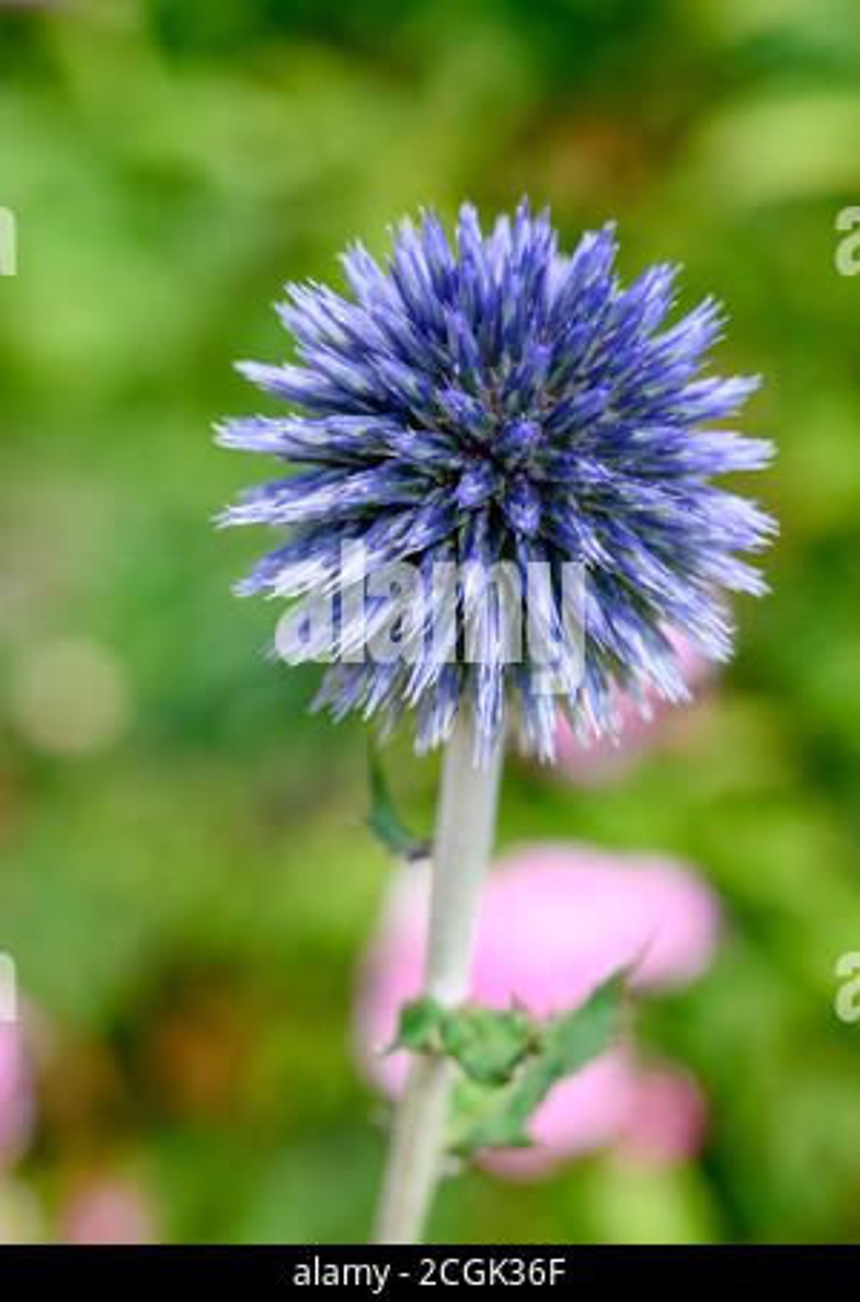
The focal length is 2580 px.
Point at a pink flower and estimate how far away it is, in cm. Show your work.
Location: (554, 973)
Edges: (397, 881), (703, 1111)
Apparent span = sqrt((703 - 397)^2 + (1111 - 881)^2) = 383 px
Real span: about 4.3 cm
Distance from the camera = focal length * real span / apparent span = 2580 * 4.3 / 383 = 29.0 cm
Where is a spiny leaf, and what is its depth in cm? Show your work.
Location: (534, 1076)
Edges: (454, 1148), (620, 993)
Apparent span = sqrt((620 - 454)^2 + (1148 - 993)^2) = 227 px
Real span: about 1.7 cm
Distance from the camera = focal length * real span / apparent span = 2580 * 1.7 / 227 = 19.3 cm
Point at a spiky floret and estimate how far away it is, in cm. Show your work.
Location: (505, 474)
Edges: (345, 256), (683, 698)
Apparent span = sqrt((683 - 345)^2 + (698 - 256)^2) = 556 px
Real span: about 4.2 cm
Distance from the camera = focal length * real span / apparent span = 2580 * 4.2 / 556 = 19.5 cm
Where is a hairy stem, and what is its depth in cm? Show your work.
Location: (440, 976)
Edges: (405, 1240), (468, 712)
Apparent span = sqrt((468 - 405)^2 + (1240 - 712)^2) = 532 px
Real span: about 4.0 cm
Distance from the camera = focal length * real span / apparent span = 2580 * 4.0 / 532 = 19.4 cm
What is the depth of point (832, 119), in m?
0.383
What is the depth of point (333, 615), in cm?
19.3
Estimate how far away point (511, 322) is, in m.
0.195
